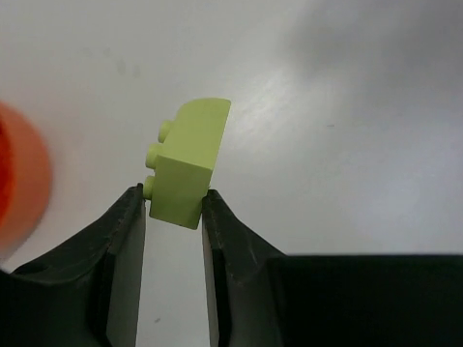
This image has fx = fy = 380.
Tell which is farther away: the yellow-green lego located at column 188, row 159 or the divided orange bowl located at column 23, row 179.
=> Between the yellow-green lego located at column 188, row 159 and the divided orange bowl located at column 23, row 179, the object deeper in the scene is the divided orange bowl.
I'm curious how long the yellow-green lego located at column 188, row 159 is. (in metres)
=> Based on the photo, the length of the yellow-green lego located at column 188, row 159 is estimated at 0.051 metres.
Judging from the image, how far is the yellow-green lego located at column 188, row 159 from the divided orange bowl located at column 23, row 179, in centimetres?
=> The 3D distance between the yellow-green lego located at column 188, row 159 and the divided orange bowl located at column 23, row 179 comes to 19.8 centimetres.
